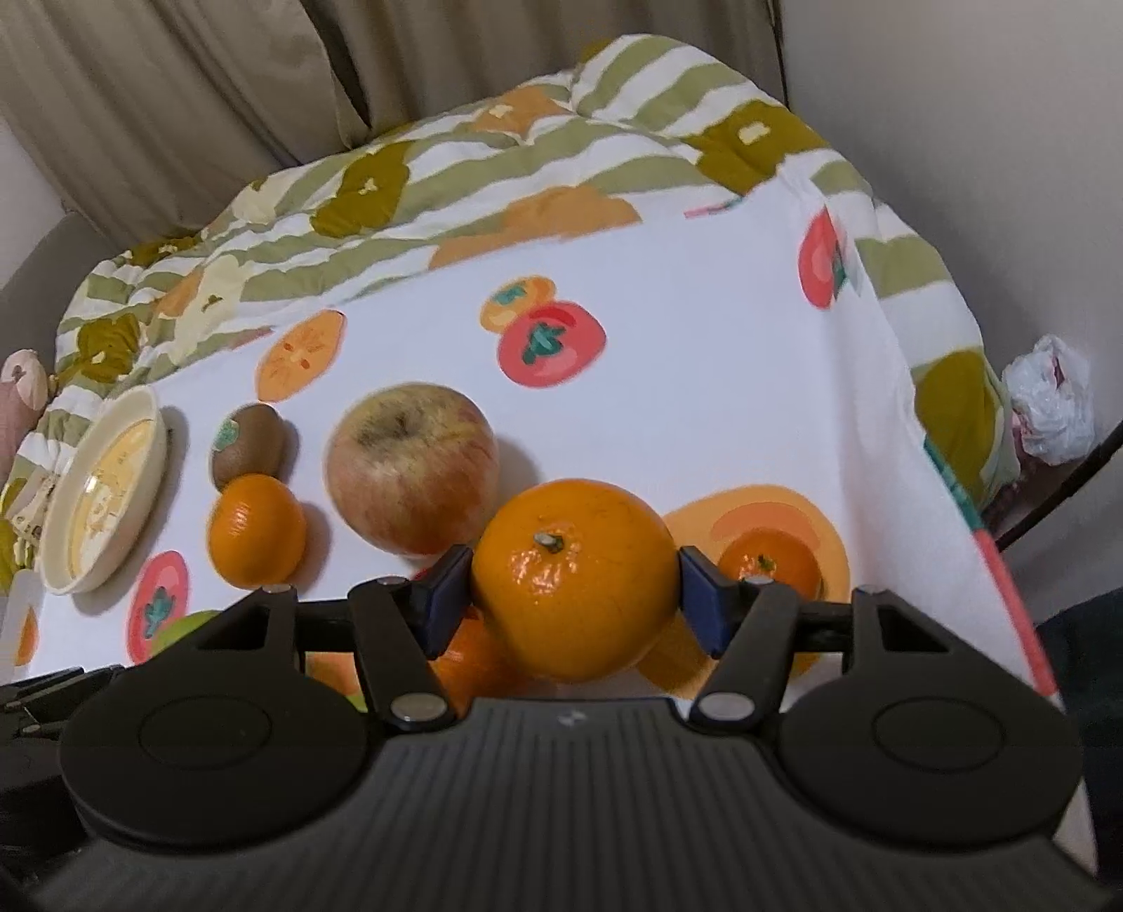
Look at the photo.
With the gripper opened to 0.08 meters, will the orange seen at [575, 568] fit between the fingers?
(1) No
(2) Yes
2

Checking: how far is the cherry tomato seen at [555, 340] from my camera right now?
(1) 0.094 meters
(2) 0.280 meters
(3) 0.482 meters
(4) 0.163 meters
2

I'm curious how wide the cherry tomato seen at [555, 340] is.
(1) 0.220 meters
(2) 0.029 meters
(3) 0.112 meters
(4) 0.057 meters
4

